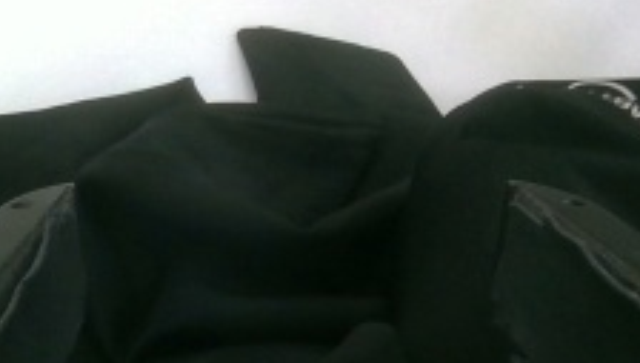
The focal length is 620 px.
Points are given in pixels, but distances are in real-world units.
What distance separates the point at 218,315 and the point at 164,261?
0.02m

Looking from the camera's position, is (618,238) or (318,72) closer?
(618,238)

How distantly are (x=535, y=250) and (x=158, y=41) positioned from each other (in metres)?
0.18

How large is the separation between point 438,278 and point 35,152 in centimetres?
12.7

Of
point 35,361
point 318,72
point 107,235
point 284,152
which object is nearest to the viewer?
point 35,361

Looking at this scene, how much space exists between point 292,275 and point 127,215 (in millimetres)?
51

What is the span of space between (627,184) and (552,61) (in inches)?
4.27

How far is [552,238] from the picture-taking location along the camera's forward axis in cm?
9.1

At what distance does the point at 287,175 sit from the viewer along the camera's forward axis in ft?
0.68

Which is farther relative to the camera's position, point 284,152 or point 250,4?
point 250,4

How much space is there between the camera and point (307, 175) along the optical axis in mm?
211

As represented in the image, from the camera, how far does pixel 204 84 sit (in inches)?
9.07

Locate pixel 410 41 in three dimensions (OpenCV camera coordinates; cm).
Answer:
(3.9, -6.3, 28.8)

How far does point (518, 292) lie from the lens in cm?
9.8

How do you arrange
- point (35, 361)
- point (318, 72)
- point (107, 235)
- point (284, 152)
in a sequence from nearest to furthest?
point (35, 361), point (107, 235), point (284, 152), point (318, 72)

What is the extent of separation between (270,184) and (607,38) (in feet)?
0.74

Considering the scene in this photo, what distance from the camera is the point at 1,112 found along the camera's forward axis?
193mm

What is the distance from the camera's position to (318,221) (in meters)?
0.19

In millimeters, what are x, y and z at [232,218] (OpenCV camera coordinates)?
(-25, 11, 175)

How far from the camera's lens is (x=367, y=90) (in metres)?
0.25

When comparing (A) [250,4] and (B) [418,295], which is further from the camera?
(A) [250,4]

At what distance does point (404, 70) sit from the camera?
26.9 centimetres

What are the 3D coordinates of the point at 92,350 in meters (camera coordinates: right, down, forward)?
(-0.060, 0.045, 0.156)
